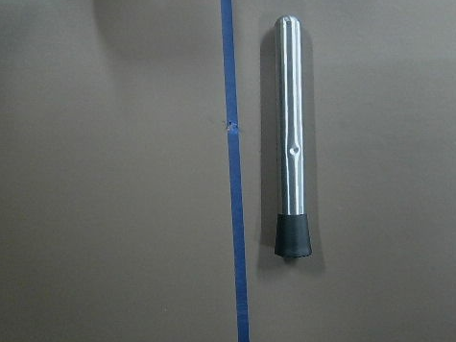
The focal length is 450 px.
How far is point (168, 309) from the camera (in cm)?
39.2
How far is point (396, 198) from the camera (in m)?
0.407
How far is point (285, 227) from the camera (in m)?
0.379
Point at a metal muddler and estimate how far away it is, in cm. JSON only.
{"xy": [293, 243], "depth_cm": 37.6}
